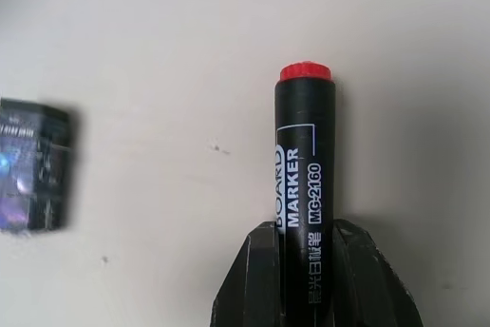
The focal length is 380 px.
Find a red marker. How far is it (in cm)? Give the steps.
Location: (304, 165)
Opposite edges: (275, 226), (332, 226)
Size in the image = 332 - 275 = 57 px
Actual size ≈ 1.8 cm
Depth = focal length * actual size / size in the image = 380 * 1.8 / 57 = 12.0 cm
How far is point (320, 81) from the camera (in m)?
0.113
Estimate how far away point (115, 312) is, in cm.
12.9
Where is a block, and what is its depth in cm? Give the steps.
Location: (28, 165)
Opposite edges: (20, 232), (38, 103)
Size in the image = sqrt((38 - 20)^2 + (232 - 103)^2) = 130 px
Actual size ≈ 4.2 cm
Depth = focal length * actual size / size in the image = 380 * 4.2 / 130 = 12.3 cm
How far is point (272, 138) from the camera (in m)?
0.130
